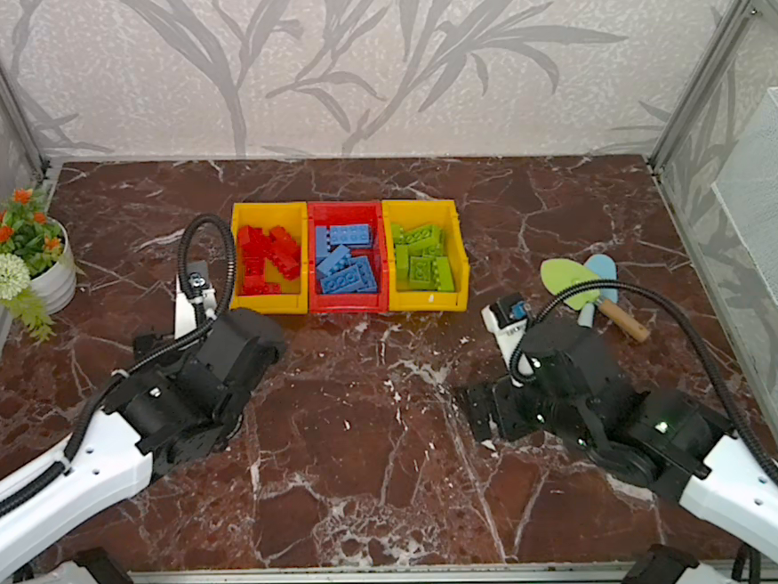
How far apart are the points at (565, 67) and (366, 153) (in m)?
0.385
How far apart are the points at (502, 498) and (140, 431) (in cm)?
52.7
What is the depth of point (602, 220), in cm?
115.3
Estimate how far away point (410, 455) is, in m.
0.883
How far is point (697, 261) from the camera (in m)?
1.145
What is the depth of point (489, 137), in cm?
124.1
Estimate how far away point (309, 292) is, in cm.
98.6
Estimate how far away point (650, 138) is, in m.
1.241
